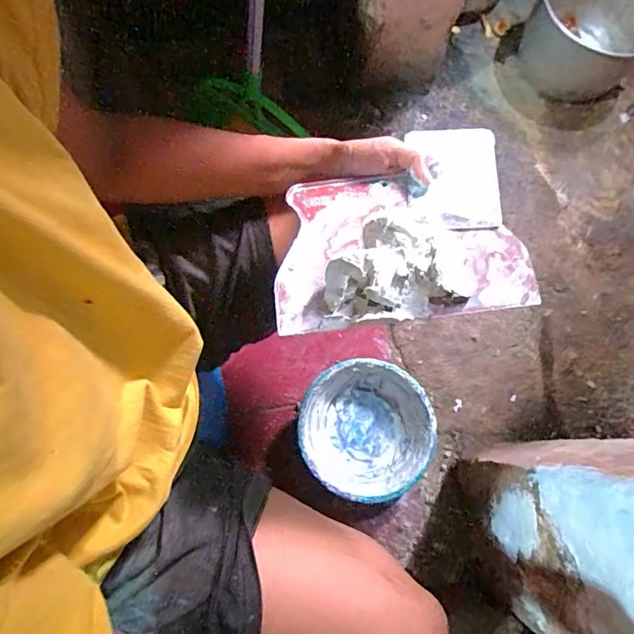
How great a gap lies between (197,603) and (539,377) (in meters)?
0.654

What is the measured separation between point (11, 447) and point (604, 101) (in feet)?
3.778

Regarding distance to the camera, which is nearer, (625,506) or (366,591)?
(625,506)

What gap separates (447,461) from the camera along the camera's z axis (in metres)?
0.773

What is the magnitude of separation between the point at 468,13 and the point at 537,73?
191 millimetres

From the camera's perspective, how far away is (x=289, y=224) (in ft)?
1.617

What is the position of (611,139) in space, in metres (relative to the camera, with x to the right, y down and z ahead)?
(0.586, -0.354, 0.960)

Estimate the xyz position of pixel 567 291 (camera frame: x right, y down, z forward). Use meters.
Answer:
(0.459, -0.047, 0.883)

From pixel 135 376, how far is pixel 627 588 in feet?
1.322

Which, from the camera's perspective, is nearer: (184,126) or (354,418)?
(184,126)

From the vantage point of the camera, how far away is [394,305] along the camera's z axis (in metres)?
0.393

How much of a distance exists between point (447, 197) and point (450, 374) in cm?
43.9

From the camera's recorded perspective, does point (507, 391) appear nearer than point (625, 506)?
No

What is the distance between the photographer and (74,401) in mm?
311

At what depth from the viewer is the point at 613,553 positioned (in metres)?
0.349

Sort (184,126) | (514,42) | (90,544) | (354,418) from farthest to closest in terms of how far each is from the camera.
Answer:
(514,42)
(354,418)
(184,126)
(90,544)

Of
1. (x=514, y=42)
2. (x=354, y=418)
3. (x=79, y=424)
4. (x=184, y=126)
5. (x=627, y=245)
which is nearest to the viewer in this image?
(x=79, y=424)

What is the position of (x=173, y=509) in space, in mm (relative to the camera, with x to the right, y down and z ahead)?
(-141, 189, 475)

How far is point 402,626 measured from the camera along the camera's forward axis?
0.450 metres

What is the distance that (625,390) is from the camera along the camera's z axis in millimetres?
856

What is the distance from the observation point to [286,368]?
0.810 metres

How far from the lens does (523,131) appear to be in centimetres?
94.4

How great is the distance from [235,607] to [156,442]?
166 mm
